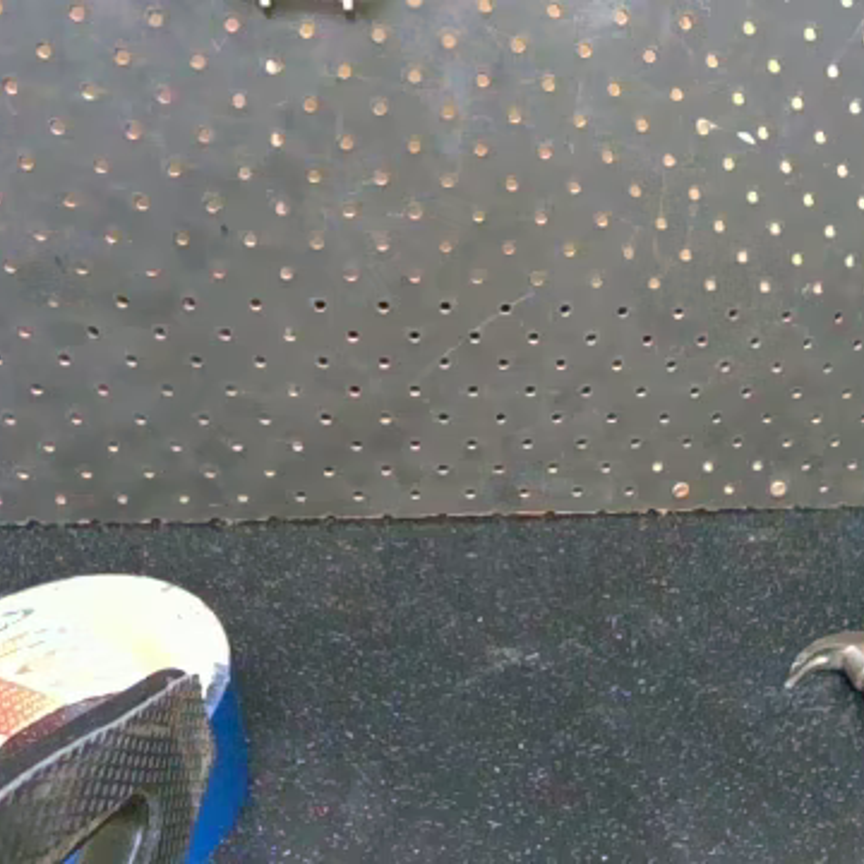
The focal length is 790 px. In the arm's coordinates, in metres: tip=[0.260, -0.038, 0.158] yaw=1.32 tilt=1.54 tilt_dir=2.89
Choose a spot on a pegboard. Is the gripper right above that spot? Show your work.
Pegboard: pixel (418, 255)
Spot straight below the gripper: below the image
Offset right in the image ≈ -0.056 m
Offset up in the image ≈ 0.242 m
Image right, in the arm's axes = (cos(yaw), sin(yaw)) = (cos(1.32), sin(1.32)) = (0.248, 0.969)
Image up, in the arm's axes = (-sin(yaw), cos(yaw)) = (-0.969, 0.248)
Move = offset right × image right + offset up × image up = -0.056 × (0.248, 0.969) + 0.242 × (-0.969, 0.248) = (-0.248, 0.006) m
Target = tip + move = (0.260, -0.038) + (-0.248, 0.006) = (0.012, -0.032) m
Length of the move = √((-0.248)² + 0.006²) = 0.248 m
Lined up (within 0.02 m)? 0.248 ≥ 0.02, so no
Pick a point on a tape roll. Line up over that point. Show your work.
Tape roll: pixel (66, 639)
Spot straight below the gripper: below the image
Offset right in the image ≈ -0.151 m
Offset up in the image ≈ 0.114 m
Image right, in the arm's axes = (cos(yaw), sin(yaw)) = (cos(1.32), sin(1.32)) = (0.248, 0.969)
Image up, in the arm's axes = (-sin(yaw), cos(yaw)) = (-0.969, 0.248)
Move = offset right × image right + offset up × image up = -0.151 × (0.248, 0.969) + 0.114 × (-0.969, 0.248) = (-0.148, -0.118) m
Target = tip + move = (0.260, -0.038) + (-0.148, -0.118) = (0.112, -0.156) m
Length of the move = √((-0.148)² + (-0.118)²) = 0.189 m
Lined up before moving (within 0.02 m)? 0.189 ≥ 0.02, so no
